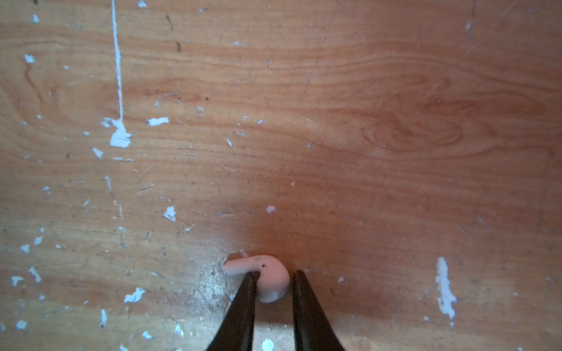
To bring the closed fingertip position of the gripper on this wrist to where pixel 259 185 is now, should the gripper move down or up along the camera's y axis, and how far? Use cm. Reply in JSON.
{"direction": "up", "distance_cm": 4.4}

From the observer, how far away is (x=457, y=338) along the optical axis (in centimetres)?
9.7

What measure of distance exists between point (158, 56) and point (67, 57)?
4.7 centimetres

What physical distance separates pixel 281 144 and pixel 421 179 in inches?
2.75

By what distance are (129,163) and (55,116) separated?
0.044 meters

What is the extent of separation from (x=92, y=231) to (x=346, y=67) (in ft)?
0.492

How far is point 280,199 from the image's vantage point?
9.8 cm

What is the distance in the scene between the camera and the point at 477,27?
9.2 cm

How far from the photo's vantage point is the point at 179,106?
9.8cm

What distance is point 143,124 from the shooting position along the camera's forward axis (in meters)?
0.099

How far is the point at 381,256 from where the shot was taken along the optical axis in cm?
9.7

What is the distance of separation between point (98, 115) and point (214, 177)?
0.066 m

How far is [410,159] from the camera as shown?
0.095 m

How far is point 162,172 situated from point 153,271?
0.048 meters

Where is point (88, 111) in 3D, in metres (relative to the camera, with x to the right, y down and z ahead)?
(-0.094, -0.028, 0.100)

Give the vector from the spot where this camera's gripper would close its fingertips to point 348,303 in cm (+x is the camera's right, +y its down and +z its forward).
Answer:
(3.6, 1.1, 0.3)

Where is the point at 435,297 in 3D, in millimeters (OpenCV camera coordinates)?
(79, 58, 97)

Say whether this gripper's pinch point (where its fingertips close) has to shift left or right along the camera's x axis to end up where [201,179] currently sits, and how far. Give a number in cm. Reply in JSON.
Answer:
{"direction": "left", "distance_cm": 3.7}

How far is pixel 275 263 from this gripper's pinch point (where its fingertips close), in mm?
9

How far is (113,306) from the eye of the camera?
103 mm

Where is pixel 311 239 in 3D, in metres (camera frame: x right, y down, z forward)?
(0.018, 0.031, 0.098)

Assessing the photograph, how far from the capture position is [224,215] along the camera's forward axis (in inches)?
3.89
